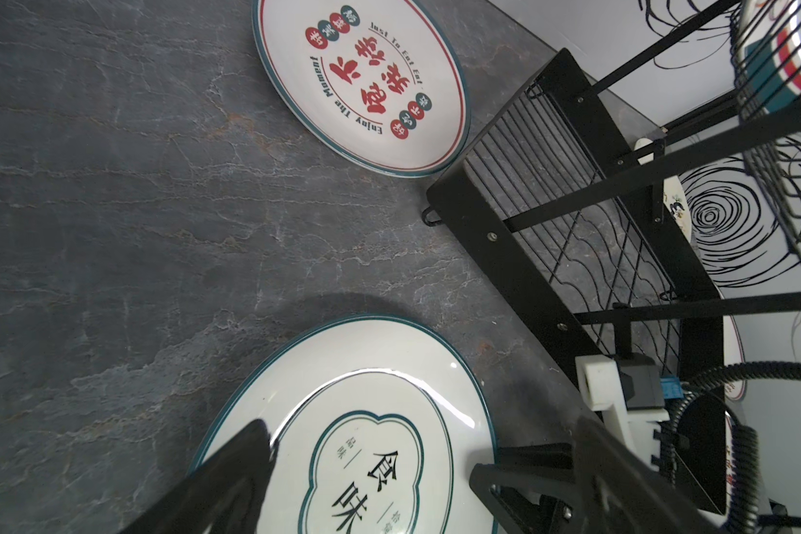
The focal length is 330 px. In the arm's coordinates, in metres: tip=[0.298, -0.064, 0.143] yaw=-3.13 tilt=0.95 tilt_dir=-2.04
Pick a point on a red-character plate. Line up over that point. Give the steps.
Red-character plate: pixel (361, 64)
Spot straight below the gripper: (305, 402)
Offset right in the image ~ 0.020 m
Offset up in the image ~ 0.259 m
Image right, in the arm's axes = (cos(yaw), sin(yaw)) = (cos(-3.13), sin(-3.13)) = (-1.000, -0.012)
Image up, in the arm's axes = (-sin(yaw), cos(yaw)) = (0.012, -1.000)
Move = offset right * image right + offset up * image up = 0.020 * (-1.000, -0.012) + 0.259 * (0.012, -1.000) = (-0.017, -0.259) m
Target = tip + move = (0.298, -0.064) + (-0.017, -0.259) = (0.281, -0.323) m
Length of the move = sqrt((-0.017)**2 + (-0.259)**2) = 0.260 m
Lined up before the move (within 0.02 m)? 0.260 >= 0.02, so no
